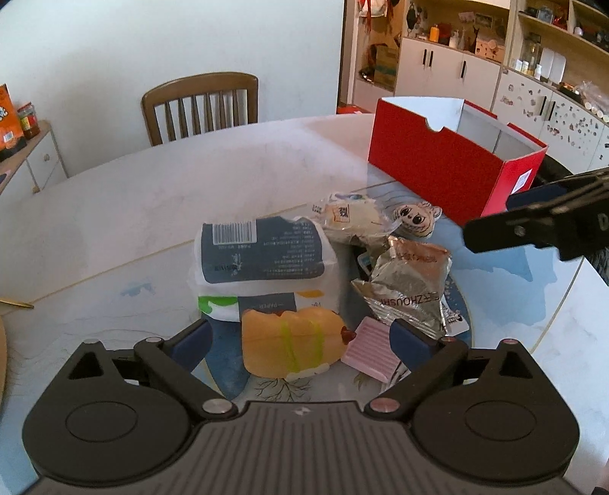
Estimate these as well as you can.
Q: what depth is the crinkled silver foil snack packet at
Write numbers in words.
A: Twenty centimetres.
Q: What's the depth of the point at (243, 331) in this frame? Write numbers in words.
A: Eighteen centimetres.
